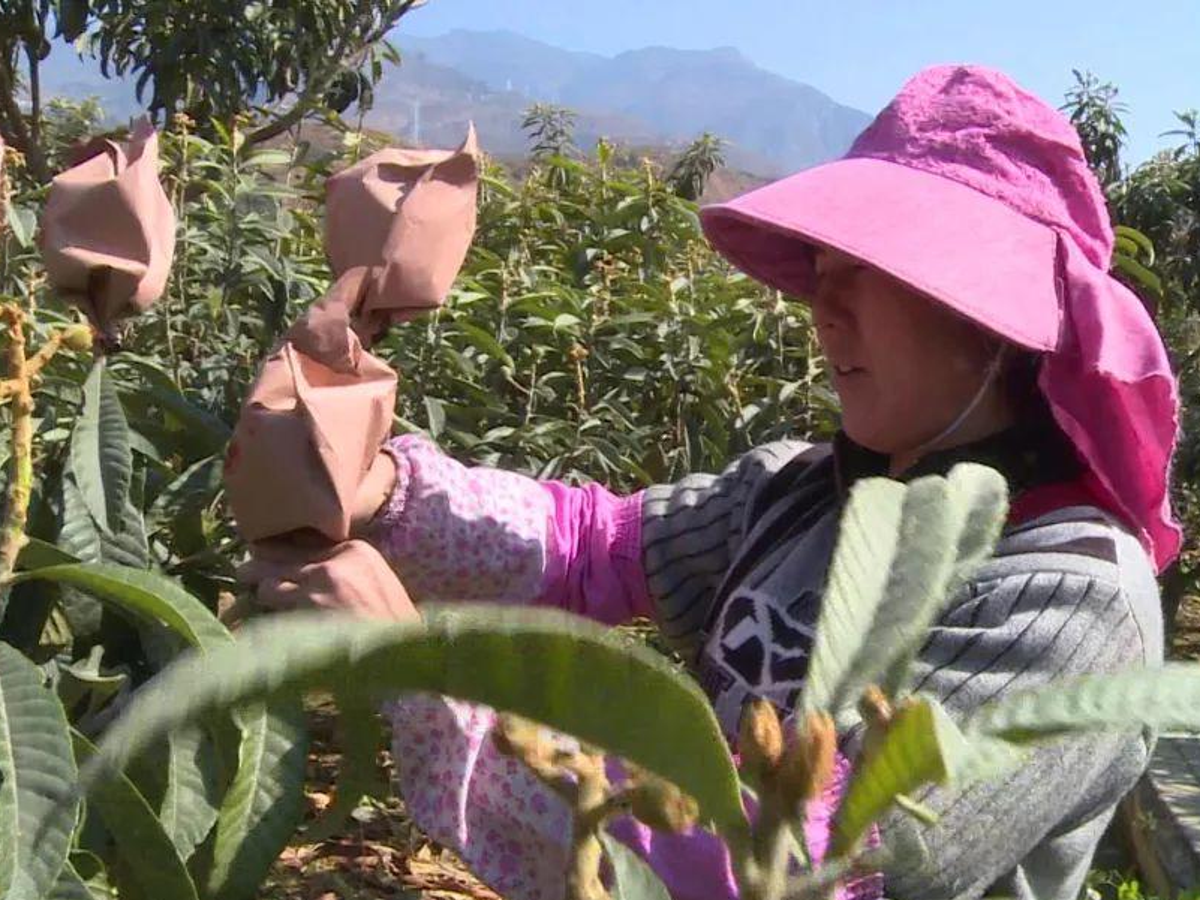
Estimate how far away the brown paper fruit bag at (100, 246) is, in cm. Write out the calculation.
Endpoints: (78, 162), (116, 343)
True size: about 13.6 cm
Size in pixels = sqrt((116 - 78)^2 + (343 - 162)^2) = 185 px
Focal length: about 1530 px
Distance = focal length * true size / size in pixels = 1530 * 13.6 / 185 = 112.5 cm
